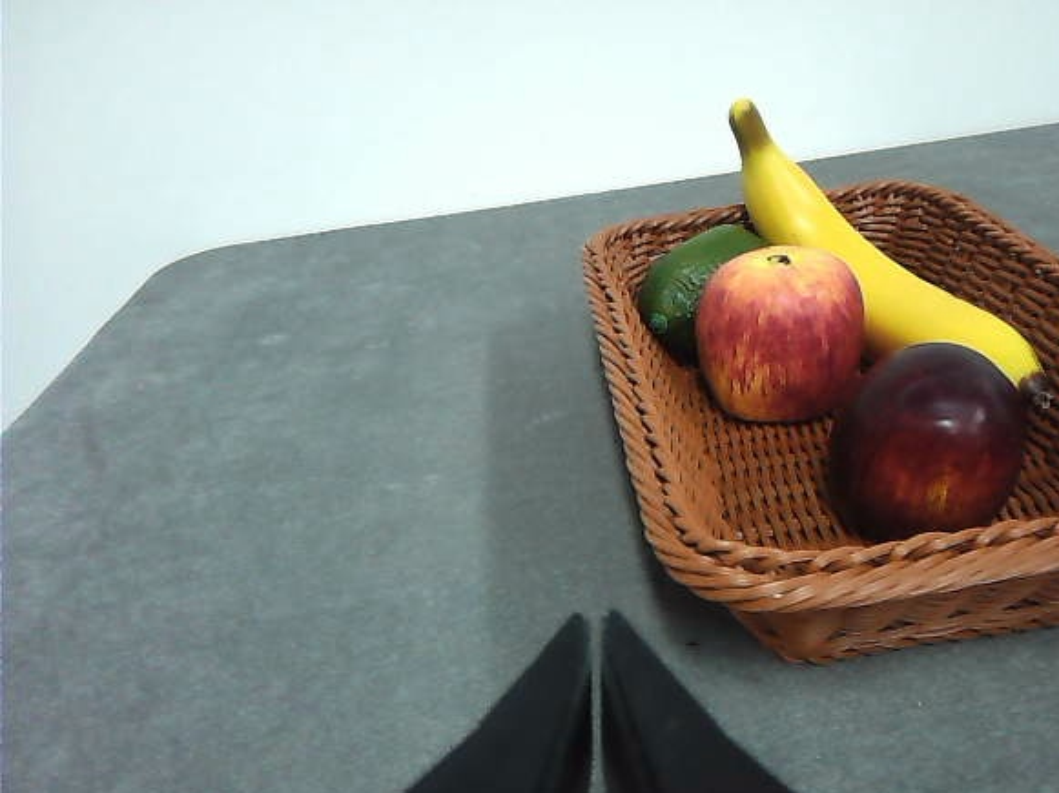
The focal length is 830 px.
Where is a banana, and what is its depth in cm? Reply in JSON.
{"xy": [791, 210], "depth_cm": 39.8}
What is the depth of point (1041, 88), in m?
0.716
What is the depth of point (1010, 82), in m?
0.709
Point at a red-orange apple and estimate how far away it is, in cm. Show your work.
Position in the image: (779, 314)
Edge pixels: (779, 247), (779, 420)
Size in pixels = 420 - 247 = 173 px
Physical size ~ 7.2 cm
Depth = focal length * physical size / size in pixels = 830 * 7.2 / 173 = 34.5 cm
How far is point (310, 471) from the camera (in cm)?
38.9
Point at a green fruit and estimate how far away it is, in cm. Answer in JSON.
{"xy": [678, 274], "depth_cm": 38.7}
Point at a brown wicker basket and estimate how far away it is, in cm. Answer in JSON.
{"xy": [742, 527], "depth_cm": 30.5}
